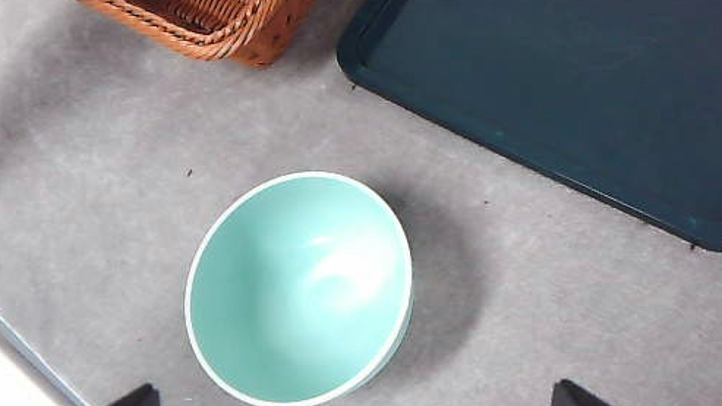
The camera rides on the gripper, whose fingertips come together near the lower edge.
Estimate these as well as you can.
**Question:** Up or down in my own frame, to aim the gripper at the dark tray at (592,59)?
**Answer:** Up

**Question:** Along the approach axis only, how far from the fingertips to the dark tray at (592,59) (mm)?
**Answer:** 275 millimeters

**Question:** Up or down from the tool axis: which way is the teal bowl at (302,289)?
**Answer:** Down

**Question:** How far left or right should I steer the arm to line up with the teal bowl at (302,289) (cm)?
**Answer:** Left: 3.1 centimeters

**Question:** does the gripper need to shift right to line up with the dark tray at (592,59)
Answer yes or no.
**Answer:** Yes

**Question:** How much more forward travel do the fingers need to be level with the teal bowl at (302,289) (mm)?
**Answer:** 240 millimeters

